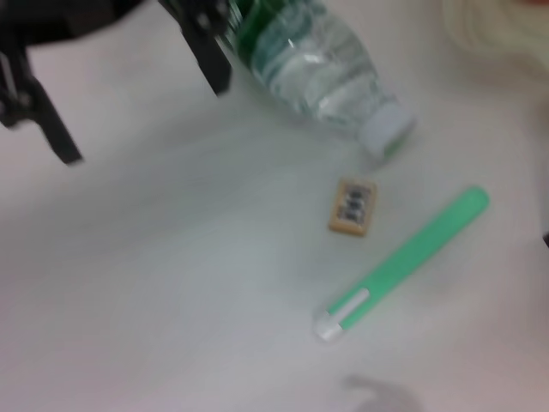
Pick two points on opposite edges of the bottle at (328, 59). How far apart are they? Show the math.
Actual size: about 5.7 cm
Edge pixels: (282, 103), (355, 34)
Size in pixels = sqrt((355 - 282)^2 + (103 - 34)^2) = 100 px
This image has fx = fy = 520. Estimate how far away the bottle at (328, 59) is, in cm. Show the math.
Distance from the camera = focal length * actual size / size in pixels = 520 * 5.7 / 100 = 29.6 cm
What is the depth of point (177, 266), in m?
0.318
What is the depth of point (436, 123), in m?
0.326
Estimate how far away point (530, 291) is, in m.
0.289
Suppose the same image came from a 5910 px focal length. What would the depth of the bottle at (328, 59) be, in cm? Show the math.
Distance from the camera = focal length * actual size / size in pixels = 5910 * 5.7 / 100 = 336.9 cm
